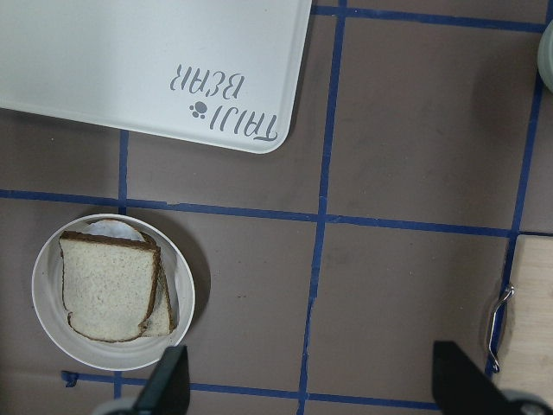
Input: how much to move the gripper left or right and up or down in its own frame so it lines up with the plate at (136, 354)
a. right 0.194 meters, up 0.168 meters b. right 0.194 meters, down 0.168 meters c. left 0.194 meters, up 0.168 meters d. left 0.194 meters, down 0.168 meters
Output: d. left 0.194 meters, down 0.168 meters
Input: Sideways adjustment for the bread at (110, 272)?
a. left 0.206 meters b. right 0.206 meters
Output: a. left 0.206 meters
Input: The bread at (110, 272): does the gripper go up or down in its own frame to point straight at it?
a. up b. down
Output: b. down
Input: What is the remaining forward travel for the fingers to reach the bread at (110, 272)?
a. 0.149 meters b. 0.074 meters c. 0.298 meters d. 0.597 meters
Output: c. 0.298 meters
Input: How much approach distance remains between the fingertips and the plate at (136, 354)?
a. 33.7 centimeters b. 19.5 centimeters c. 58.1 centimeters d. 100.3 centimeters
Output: a. 33.7 centimeters
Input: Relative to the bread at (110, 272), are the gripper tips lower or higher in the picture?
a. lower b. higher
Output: a. lower
